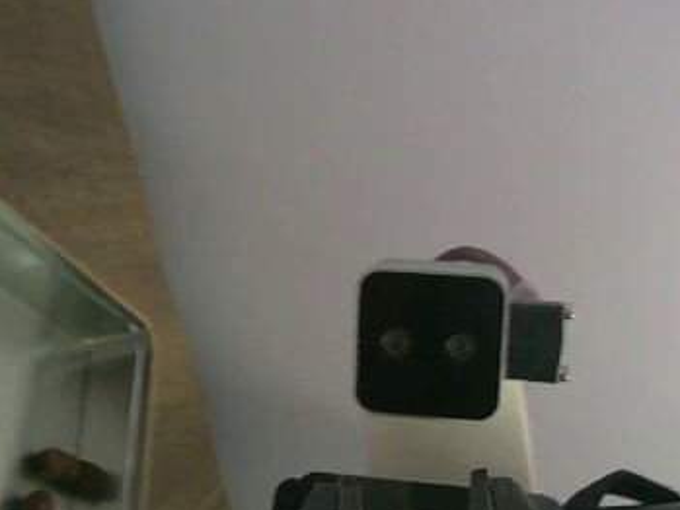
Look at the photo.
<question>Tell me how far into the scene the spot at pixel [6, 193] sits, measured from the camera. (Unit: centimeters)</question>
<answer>It's roughly 50.9 cm from the lens.</answer>
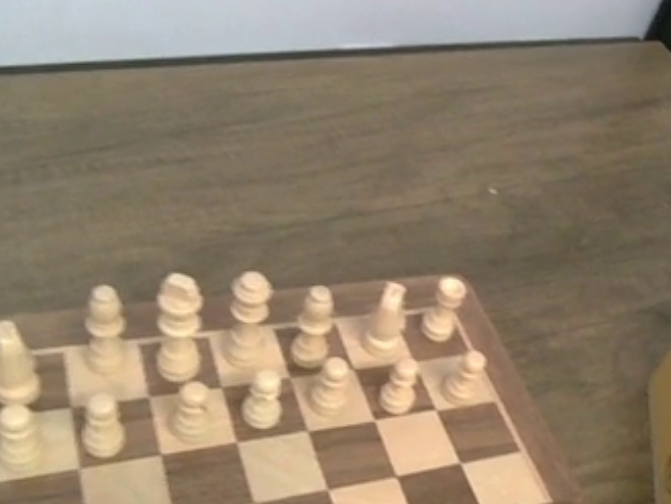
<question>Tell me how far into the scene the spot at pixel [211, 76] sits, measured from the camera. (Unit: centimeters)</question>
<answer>It's roughly 57.8 cm from the lens.</answer>
